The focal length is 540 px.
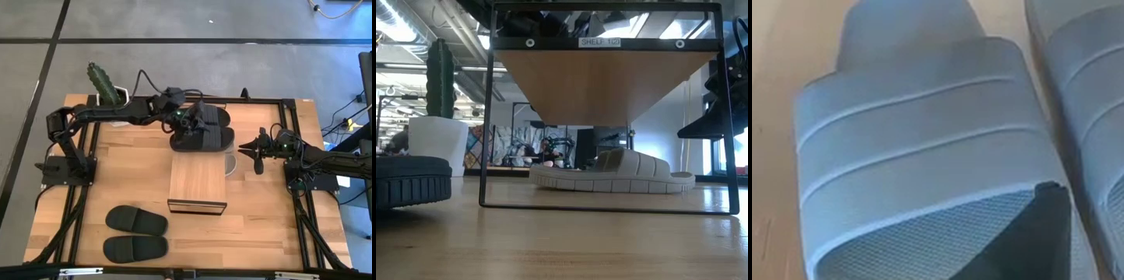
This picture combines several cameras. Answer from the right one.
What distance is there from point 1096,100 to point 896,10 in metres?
0.16

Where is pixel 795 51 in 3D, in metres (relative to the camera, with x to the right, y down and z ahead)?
(-0.088, -0.056, 0.371)

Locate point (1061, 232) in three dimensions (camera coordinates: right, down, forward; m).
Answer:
(0.019, 0.014, 0.082)

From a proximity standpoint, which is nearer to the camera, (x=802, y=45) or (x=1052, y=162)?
(x=1052, y=162)

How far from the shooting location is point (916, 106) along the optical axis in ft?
0.67

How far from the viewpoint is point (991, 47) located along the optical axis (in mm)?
215

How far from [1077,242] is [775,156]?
0.17 metres

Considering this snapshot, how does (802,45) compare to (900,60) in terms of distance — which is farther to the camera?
(802,45)

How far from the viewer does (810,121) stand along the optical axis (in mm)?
213

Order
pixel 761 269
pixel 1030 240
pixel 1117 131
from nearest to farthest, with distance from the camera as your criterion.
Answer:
pixel 1030 240 → pixel 1117 131 → pixel 761 269

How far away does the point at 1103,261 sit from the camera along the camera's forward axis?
0.20 m

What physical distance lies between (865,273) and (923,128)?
0.180 ft

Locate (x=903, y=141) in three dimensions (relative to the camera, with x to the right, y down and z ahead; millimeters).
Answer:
(-11, 1, 196)

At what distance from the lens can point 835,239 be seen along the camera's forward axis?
0.608 ft

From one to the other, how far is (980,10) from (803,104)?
0.598 ft

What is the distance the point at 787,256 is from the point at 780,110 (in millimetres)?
107

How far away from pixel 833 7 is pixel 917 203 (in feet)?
0.87

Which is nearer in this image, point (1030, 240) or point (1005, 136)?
point (1030, 240)

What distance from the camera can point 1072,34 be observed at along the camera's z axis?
0.21 meters

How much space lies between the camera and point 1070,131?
206 mm

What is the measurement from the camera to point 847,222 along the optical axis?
0.610 feet

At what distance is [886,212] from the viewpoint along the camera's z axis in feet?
0.60

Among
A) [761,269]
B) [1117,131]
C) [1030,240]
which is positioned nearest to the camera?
[1030,240]
